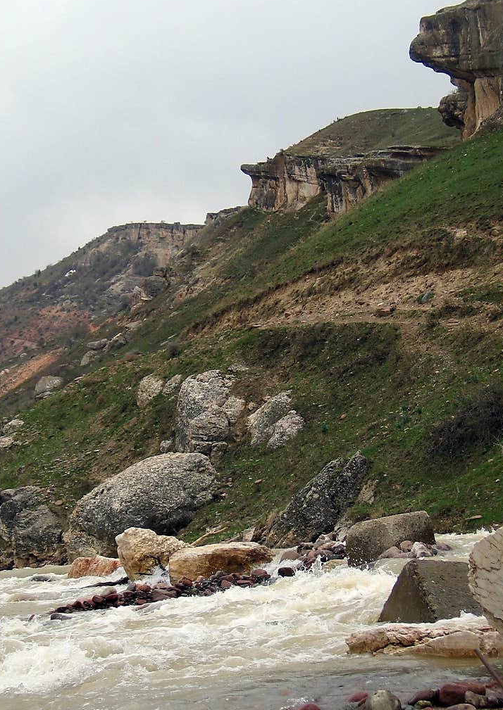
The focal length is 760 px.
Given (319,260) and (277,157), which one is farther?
(277,157)

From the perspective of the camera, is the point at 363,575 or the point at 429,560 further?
the point at 363,575

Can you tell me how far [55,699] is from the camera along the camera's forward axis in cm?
835

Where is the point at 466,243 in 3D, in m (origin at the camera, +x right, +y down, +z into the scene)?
(8.14, -4.21, 28.78)

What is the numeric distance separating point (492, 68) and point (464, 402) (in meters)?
31.0

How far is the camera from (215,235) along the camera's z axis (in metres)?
72.9

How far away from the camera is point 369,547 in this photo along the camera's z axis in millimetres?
13826

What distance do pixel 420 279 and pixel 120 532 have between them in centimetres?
1471

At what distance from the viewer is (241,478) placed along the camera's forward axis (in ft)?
79.6

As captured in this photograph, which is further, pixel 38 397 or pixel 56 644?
pixel 38 397

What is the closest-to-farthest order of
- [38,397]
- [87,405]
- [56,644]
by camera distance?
[56,644] → [87,405] → [38,397]

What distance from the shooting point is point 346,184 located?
5426 cm

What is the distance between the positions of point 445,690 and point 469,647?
1.62 meters

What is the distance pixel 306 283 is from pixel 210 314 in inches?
268

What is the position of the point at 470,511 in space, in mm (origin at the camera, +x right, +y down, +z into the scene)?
(4289, 3079, 15056)

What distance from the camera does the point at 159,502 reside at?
23.6 metres

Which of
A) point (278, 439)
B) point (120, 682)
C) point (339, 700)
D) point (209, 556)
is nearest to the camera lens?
point (339, 700)

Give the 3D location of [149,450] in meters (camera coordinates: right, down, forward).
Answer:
(-3.89, 3.66, 29.20)

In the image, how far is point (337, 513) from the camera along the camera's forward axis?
1870 cm

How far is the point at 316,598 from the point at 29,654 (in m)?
4.28

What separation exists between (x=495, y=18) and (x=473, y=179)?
14908 mm

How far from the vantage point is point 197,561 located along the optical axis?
15.4m

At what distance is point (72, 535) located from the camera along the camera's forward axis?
24489 millimetres
